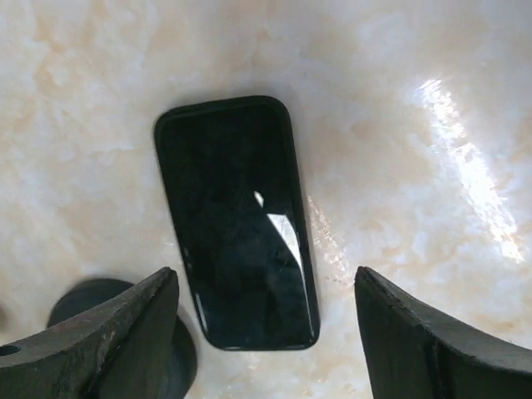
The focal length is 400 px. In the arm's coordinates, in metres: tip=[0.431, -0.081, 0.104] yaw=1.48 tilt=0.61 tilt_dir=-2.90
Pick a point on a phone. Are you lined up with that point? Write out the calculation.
Phone: at (223, 140)
Spot straight below the gripper: (298, 223)
Offset right in the picture: about -0.040 m
Offset up in the picture: about 0.045 m
Picture right, in the arm's axes = (cos(yaw), sin(yaw)) = (cos(1.48), sin(1.48)) = (0.091, 0.996)
Picture up, in the arm's axes = (-sin(yaw), cos(yaw)) = (-0.996, 0.091)
Move = offset right * picture right + offset up * picture up = -0.040 * (0.091, 0.996) + 0.045 * (-0.996, 0.091) = (-0.048, -0.036) m
New position = tip + move = (0.431, -0.081) + (-0.048, -0.036) = (0.383, -0.117) m
Distance to move = sqrt((-0.048)^2 + (-0.036)^2) = 0.060 m
Lined up (within 0.02 m)? 0.060 >= 0.02, so no
